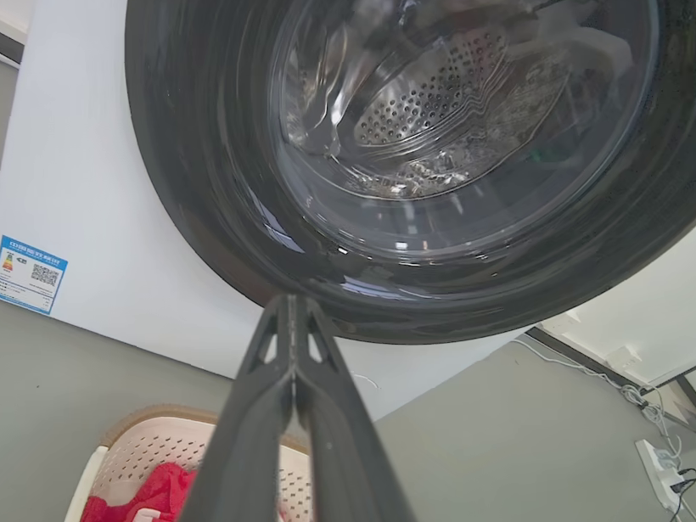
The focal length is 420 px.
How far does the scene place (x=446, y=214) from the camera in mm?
443

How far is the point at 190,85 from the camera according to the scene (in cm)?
27.9

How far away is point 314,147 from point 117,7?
0.593 feet

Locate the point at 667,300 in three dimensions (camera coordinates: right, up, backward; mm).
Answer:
(890, -111, -1261)

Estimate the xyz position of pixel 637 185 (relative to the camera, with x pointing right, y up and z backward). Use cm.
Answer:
(24.6, 6.5, -38.0)

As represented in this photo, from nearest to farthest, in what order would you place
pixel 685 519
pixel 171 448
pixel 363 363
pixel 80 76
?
1. pixel 80 76
2. pixel 171 448
3. pixel 363 363
4. pixel 685 519

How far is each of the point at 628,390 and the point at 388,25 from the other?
5.308ft

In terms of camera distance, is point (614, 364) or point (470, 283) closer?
point (470, 283)

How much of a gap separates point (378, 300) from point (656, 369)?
150.6cm

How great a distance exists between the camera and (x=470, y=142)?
16.08 inches

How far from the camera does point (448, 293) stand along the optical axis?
17.66 inches

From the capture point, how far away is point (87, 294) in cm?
44.0

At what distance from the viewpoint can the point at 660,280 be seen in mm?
1197

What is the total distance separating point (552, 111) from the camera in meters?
0.387

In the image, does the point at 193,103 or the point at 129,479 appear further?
the point at 129,479

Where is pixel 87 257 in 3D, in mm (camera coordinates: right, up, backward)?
(-271, 3, -401)

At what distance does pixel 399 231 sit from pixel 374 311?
87 millimetres

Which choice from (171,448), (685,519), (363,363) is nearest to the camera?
(171,448)

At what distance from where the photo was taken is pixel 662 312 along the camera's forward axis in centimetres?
129.8

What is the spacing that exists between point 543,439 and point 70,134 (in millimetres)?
1120

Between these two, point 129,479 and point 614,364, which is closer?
point 129,479

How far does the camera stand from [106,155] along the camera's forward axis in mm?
326

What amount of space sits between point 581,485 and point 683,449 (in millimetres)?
809
